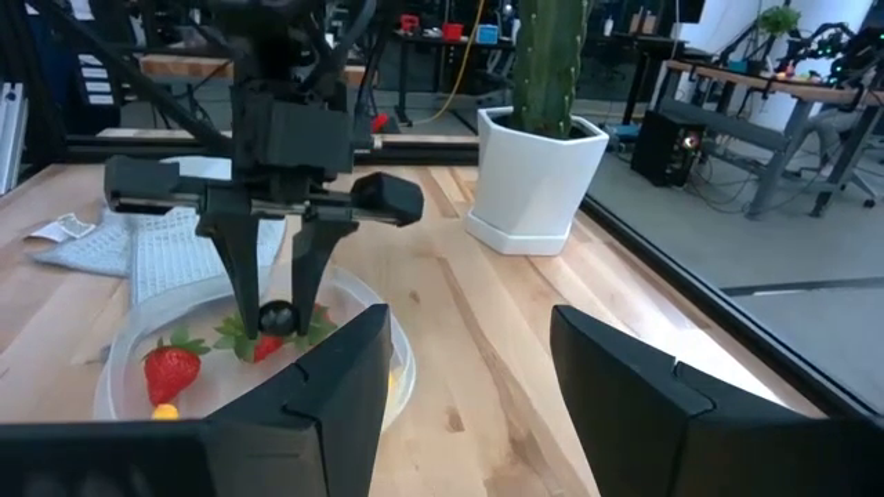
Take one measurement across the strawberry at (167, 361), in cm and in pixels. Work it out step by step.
Physical span ≈ 3.2 cm
Edges: (155, 349), (190, 384)
Apparent span = √((190 - 155)² + (384 - 349)²) = 49 px
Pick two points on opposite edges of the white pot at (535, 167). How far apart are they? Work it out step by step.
Physical span ≈ 11.0 cm
Edges: (480, 177), (586, 190)
Apparent span = √((586 - 480)² + (190 - 177)²) = 107 px
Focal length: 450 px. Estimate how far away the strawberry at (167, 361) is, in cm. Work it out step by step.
Depth = focal length × physical span / apparent span = 450 × 3.2 / 49 = 29.4 cm
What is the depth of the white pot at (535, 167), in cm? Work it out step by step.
Depth = focal length × physical span / apparent span = 450 × 11.0 / 107 = 46.3 cm
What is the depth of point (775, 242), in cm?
250.9
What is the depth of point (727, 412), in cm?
6.0
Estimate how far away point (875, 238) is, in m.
2.699
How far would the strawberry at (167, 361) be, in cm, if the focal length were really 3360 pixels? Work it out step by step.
Depth = focal length × physical span / apparent span = 3360 × 3.2 / 49 = 219.4 cm
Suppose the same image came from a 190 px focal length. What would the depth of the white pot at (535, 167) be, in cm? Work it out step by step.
Depth = focal length × physical span / apparent span = 190 × 11.0 / 107 = 19.5 cm
